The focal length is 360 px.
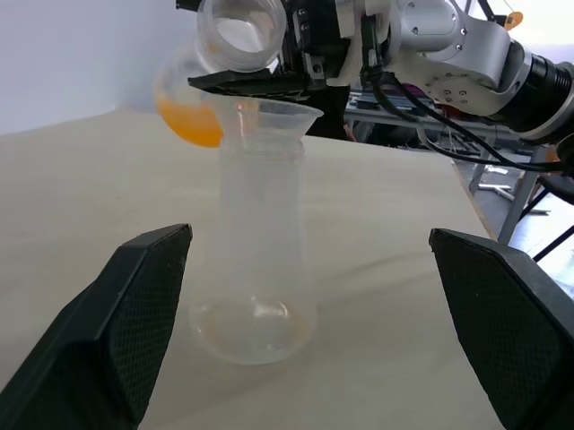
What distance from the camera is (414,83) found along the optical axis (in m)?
0.279

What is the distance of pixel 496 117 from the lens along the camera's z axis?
29.1 centimetres

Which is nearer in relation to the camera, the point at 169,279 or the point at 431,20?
the point at 169,279

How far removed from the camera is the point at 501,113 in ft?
0.930

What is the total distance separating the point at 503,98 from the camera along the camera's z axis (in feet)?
0.889

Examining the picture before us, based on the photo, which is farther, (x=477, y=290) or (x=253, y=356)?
(x=253, y=356)

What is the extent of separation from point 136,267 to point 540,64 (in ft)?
1.066

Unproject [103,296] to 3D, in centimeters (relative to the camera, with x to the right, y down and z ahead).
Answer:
(-3.2, 1.4, 6.2)

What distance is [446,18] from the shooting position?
9.45 inches

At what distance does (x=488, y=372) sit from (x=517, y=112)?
27.8 centimetres

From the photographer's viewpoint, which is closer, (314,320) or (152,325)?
(152,325)

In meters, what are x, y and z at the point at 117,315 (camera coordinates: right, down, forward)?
(-0.029, 0.017, 0.060)

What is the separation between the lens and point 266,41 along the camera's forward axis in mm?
214

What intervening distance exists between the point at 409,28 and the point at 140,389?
25.5 centimetres

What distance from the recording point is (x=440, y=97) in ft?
0.934

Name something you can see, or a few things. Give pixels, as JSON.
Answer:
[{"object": "larger clear flask", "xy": [220, 64]}, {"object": "small clear narrow-necked bottle", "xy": [256, 261]}, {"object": "colourless flared funnel", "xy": [270, 120]}, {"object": "translucent orange liquid", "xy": [190, 126]}]

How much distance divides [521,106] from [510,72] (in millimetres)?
30

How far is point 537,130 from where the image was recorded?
0.290 metres
